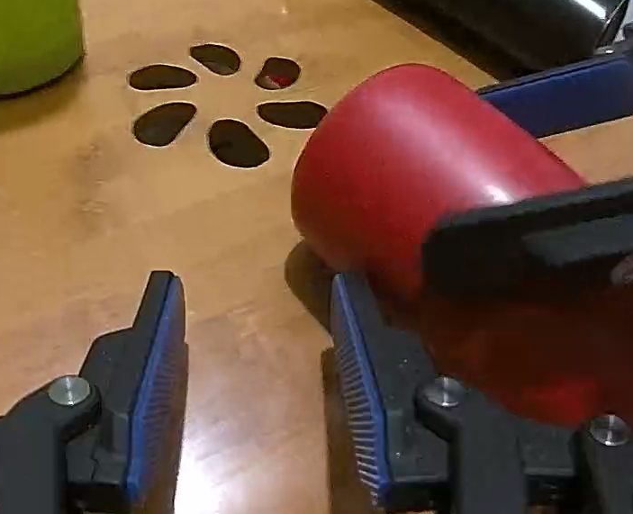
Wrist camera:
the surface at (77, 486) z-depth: 7.1 cm
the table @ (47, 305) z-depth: 14.1 cm
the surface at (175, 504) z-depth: 11.9 cm
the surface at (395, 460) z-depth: 7.8 cm
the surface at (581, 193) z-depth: 9.0 cm
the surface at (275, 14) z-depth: 25.5 cm
